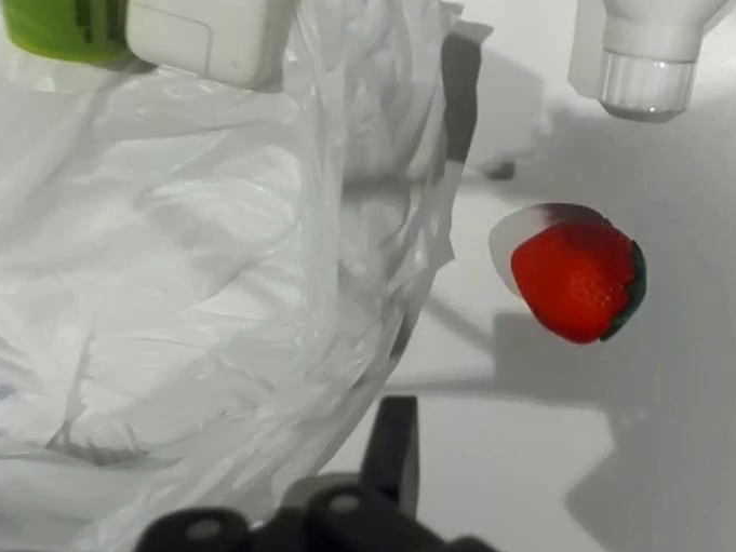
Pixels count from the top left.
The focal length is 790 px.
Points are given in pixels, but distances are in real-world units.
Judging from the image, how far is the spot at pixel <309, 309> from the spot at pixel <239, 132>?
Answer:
approximately 0.073 metres
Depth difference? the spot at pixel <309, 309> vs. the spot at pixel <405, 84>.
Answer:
approximately 0.090 metres
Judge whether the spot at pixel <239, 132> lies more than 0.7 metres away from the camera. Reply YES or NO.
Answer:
NO
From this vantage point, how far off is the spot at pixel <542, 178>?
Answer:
approximately 0.301 metres
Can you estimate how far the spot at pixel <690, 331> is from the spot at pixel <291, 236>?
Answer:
approximately 0.168 metres
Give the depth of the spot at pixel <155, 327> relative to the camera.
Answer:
approximately 0.345 metres
